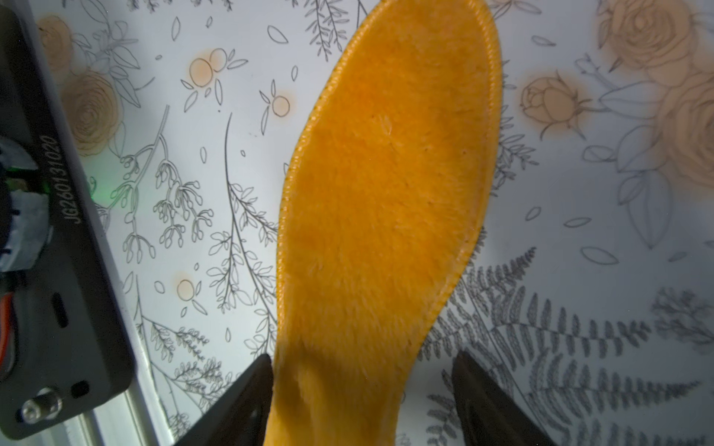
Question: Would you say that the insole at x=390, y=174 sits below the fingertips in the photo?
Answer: no

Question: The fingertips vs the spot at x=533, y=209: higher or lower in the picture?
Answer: lower

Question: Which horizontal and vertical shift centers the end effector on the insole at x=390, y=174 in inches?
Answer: right: 0.4 / up: 2.4

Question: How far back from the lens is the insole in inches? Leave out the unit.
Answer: 3.8

